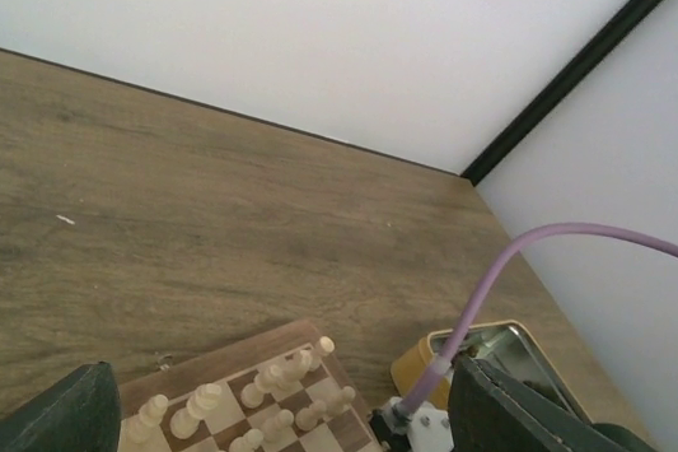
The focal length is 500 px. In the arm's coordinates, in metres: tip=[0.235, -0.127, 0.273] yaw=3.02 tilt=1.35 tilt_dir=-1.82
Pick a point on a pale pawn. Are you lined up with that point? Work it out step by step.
Pale pawn: pixel (205, 399)
Where the gripper would land if lowered vertically: below the image
Error right in the image ≈ 0.048 m
Error up in the image ≈ 0.109 m
Image right, in the arm's axes = (cos(yaw), sin(yaw)) = (cos(3.02), sin(3.02)) = (-0.993, 0.121)
Image up, in the arm's axes = (-sin(yaw), cos(yaw)) = (-0.121, -0.993)
Move = error right × image right + error up × image up = 0.048 × (-0.993, 0.121) + 0.109 × (-0.121, -0.993) = (-0.061, -0.102) m
Goal = tip + move = (0.235, -0.127) + (-0.061, -0.102) = (0.174, -0.229) m
Length of the move = √((-0.061)² + (-0.102)²) = 0.119 m
Lined up (within 0.02 m)? 0.119 ≥ 0.02, so no
